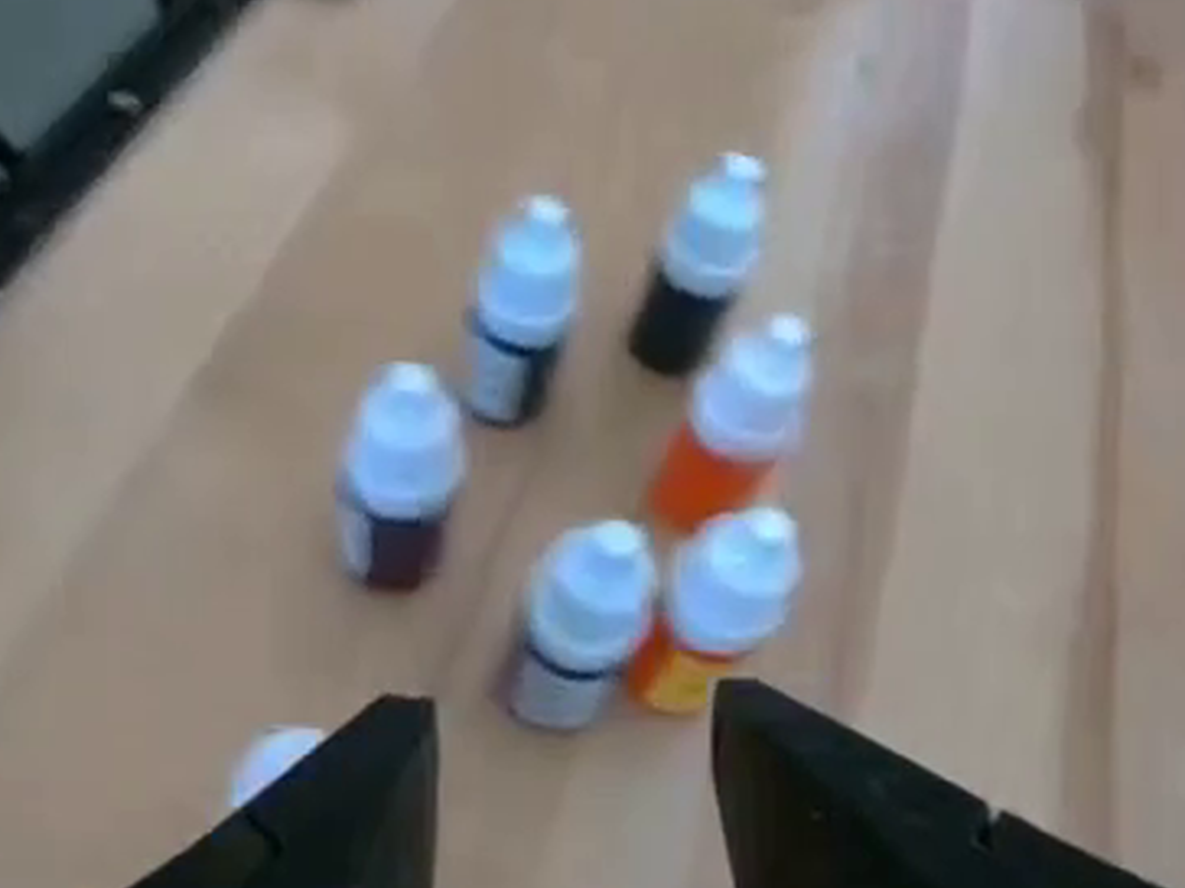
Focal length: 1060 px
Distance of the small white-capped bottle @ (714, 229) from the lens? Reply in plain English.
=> Around 19.4 cm.
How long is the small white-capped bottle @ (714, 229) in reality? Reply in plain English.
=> About 4.7 cm, I think.
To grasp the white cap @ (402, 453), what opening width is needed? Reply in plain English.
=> I'd put it at 1.7 cm.
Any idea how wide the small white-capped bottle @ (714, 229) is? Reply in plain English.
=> Something like 1.8 cm.
